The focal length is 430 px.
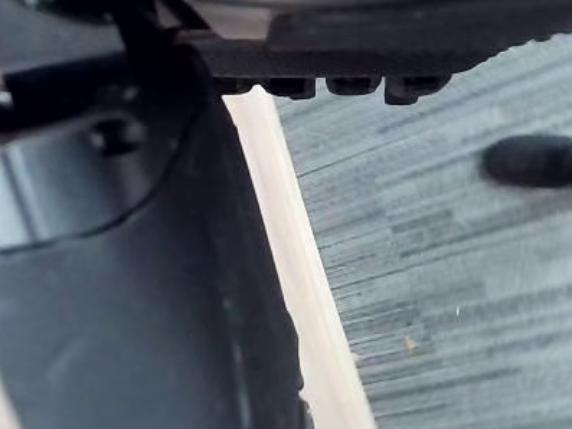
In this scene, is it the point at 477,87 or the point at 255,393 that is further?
the point at 477,87

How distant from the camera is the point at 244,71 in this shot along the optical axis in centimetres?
8.0

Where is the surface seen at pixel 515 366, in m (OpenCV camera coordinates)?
(0.299, 0.197, 0.584)

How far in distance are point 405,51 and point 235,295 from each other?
0.048 m

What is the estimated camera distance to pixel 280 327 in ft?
0.255

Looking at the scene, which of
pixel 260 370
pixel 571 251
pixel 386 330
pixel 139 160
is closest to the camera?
pixel 139 160

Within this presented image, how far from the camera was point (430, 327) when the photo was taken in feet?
2.052

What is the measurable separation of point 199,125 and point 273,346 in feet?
0.127

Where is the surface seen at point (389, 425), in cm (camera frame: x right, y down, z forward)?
(15.4, 31.0, 67.0)

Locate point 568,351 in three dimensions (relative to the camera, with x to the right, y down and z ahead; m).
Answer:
(0.352, 0.171, 0.555)

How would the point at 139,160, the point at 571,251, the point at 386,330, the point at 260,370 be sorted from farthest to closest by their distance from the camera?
the point at 386,330
the point at 571,251
the point at 260,370
the point at 139,160

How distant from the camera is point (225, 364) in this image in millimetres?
65

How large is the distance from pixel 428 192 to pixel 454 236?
69 mm

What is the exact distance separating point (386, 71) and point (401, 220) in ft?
1.856

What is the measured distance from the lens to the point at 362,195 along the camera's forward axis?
2.123 ft

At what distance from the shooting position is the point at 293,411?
8.2 centimetres

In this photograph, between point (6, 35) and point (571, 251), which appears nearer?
point (6, 35)

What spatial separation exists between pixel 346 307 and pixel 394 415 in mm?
166

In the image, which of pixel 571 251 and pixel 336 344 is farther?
pixel 336 344

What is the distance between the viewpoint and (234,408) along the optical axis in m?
0.068

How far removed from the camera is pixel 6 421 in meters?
0.291

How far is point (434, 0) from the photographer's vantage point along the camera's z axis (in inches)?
2.02

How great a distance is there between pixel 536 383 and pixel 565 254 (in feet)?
0.566
